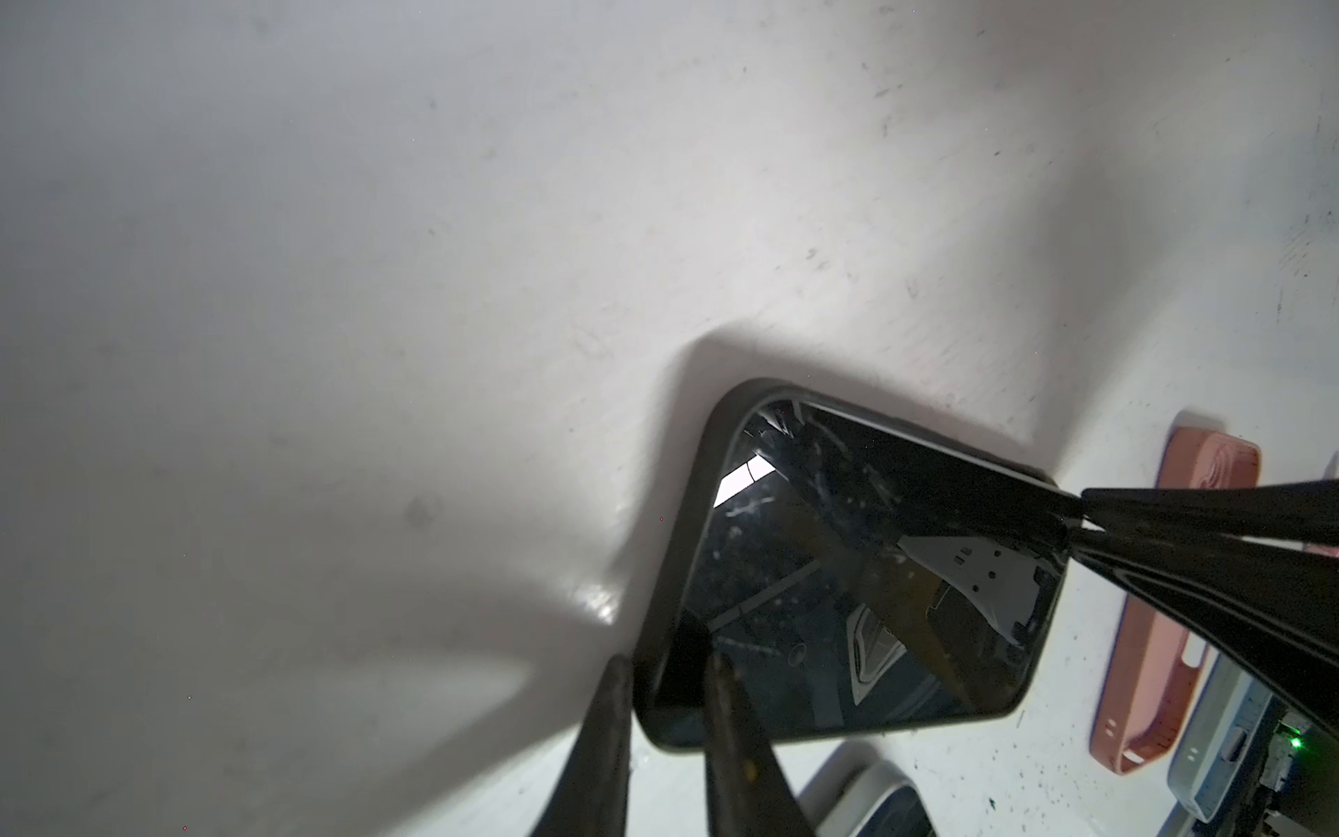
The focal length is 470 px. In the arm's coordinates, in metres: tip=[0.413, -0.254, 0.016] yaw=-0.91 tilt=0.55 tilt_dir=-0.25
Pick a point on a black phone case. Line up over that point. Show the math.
Black phone case: at (681, 536)
Going straight down, the gripper lands at: (662, 679)
Gap right in the picture ~ 0.004 m
Gap up in the picture ~ 0.028 m
Picture right, in the arm's axes = (cos(yaw), sin(yaw)) = (cos(-0.91), sin(-0.91)) = (0.614, -0.790)
Picture up, in the arm's axes = (-sin(yaw), cos(yaw)) = (0.790, 0.614)
Move = gap right * picture right + gap up * picture up = 0.004 * (0.614, -0.790) + 0.028 * (0.790, 0.614) = (0.025, 0.014) m
Goal = tip + move = (0.413, -0.254) + (0.025, 0.014) = (0.438, -0.240) m
Distance to move = sqrt(0.025**2 + 0.014**2) = 0.029 m
Lined up already (within 0.02 m)? 0.029 >= 0.02, so no
